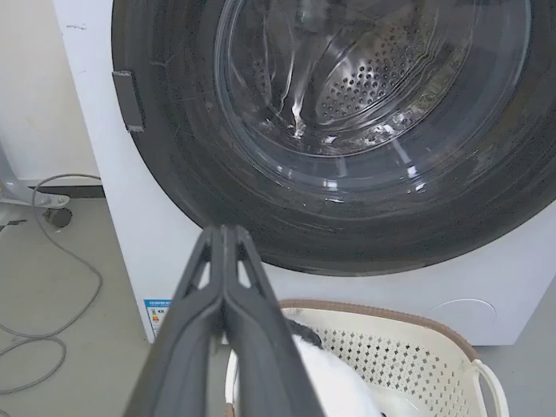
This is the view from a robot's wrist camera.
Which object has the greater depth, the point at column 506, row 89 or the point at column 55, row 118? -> The point at column 55, row 118
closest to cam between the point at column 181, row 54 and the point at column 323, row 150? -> The point at column 181, row 54
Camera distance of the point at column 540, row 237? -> 54.5 cm
